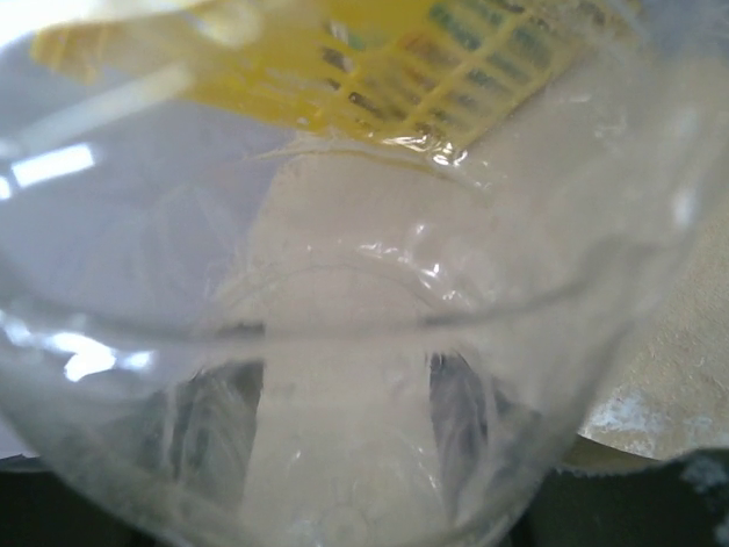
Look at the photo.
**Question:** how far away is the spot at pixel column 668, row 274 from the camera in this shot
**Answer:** Approximately 0.215 metres

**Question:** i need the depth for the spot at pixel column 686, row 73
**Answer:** Approximately 0.220 metres

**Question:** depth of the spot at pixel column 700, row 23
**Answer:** Approximately 0.220 metres

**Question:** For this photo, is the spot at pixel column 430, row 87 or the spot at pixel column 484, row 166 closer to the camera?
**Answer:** The spot at pixel column 430, row 87

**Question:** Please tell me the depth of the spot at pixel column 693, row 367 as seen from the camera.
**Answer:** Approximately 0.192 metres

